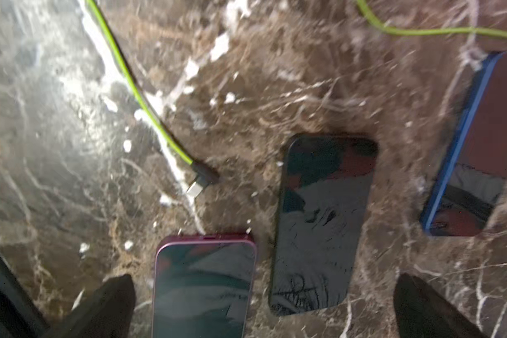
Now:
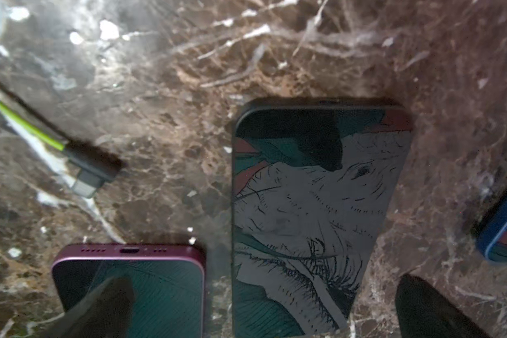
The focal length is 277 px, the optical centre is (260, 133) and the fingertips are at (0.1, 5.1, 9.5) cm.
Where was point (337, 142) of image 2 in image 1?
[339, 160]
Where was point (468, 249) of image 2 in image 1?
[417, 232]
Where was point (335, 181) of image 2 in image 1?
[338, 185]
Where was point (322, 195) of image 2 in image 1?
[331, 195]
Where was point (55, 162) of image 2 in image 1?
[179, 174]
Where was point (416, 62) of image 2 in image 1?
[375, 113]
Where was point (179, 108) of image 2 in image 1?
[256, 138]
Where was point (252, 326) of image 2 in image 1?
[279, 312]
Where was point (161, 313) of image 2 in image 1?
[221, 293]
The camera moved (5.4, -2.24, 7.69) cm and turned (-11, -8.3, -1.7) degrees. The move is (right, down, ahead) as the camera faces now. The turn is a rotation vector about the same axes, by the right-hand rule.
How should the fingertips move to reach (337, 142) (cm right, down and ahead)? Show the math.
Same point in image 1: (339, 160)
Lens distortion: small
Corrected for the turn = (339, 160) rotated by (11, 8.3, 1.7) degrees = (384, 110)
Parallax in x = 384 - 337 = 47 px
Pixels from centre = 384 - 260 = 124 px
Depth = (focal length × move right - pixels from centre × move ahead) / parallax = (277 × 5.4 - 124 × 7.69) / 47 = (1495.8 - 953.56) / 47 = 542.24 / 47 = 11.5 cm
Right of the camera = (x - centre x) × depth / focal length = (337 - 260) × 11.5 / 277 = 3.2 cm
Down from the camera = (y - centre y) × depth / focal length = (142 - 133) × 11.5 / 277 = 0.4 cm
Offset = (right, down, depth) - fingertips = (3.2, 0.4, 11.5) - (0.1, 5.1, 9.5) = (3.1, -4.7, 2.0) cm
Between the fingers? no
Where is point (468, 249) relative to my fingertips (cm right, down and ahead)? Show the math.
Same point in image 1: (417, 232)
Lens distortion: small
Corrected for the turn = (417, 232) rotated by (11, 8.3, 1.7) degrees = (462, 187)
Parallax in y = 187 - 249 = -62 px
Pixels from centre = 187 - 133 = 54 px
Depth = (focal length × move down - pixels from centre × move ahead) / parallax = (277 × (-2.24) - 54 × 7.69) / (-62) = (-620.48 - 415.26) / (-62) = -1035.74 / (-62) = 16.7 cm
Right of the camera ≈ 12.5 cm
Down from the camera ≈ 6.5 cm
Offset = (right, down, depth) - fingertips = (12.5, 6.5, 16.7) - (0.1, 5.1, 9.5) = (12.4, 1.4, 7.2) cm
Between the fingers? no
